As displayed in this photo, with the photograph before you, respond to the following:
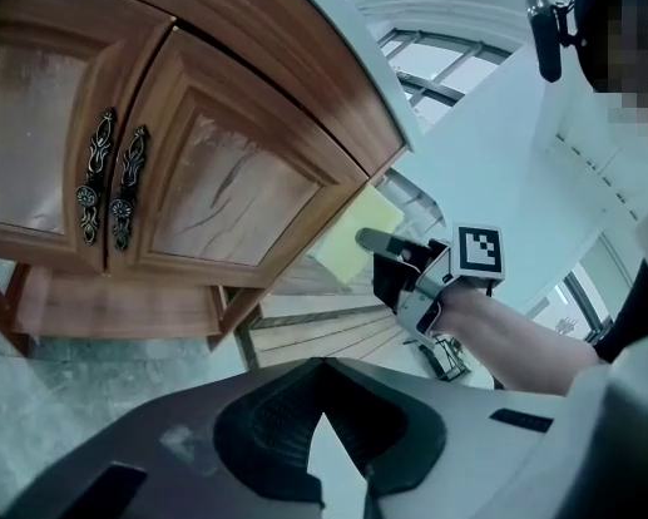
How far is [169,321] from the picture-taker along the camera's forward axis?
1.275 ft

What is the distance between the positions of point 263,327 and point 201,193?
554 millimetres

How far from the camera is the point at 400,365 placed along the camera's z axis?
1.23 meters

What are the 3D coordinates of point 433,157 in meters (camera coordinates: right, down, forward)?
(1.413, -1.329, 2.114)

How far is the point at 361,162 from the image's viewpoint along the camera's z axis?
0.24 metres

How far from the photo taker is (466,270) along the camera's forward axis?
0.18 metres

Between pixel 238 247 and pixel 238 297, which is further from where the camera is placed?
pixel 238 297

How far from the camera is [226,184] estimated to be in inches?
7.30

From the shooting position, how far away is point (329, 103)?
16.0cm

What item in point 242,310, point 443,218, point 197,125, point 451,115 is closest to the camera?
point 197,125

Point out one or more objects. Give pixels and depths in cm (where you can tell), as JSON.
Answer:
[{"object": "cloth", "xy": [361, 211], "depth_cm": 28.1}, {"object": "dark ornate handle", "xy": [128, 184]}]

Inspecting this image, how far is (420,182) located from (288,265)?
2.46m

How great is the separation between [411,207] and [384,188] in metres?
0.46

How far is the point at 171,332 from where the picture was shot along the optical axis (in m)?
0.38

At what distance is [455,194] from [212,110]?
2.50 m

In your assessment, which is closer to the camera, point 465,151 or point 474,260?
point 474,260

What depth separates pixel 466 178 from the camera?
6.045ft

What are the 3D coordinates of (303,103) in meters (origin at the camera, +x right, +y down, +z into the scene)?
(-0.018, -0.148, 0.150)
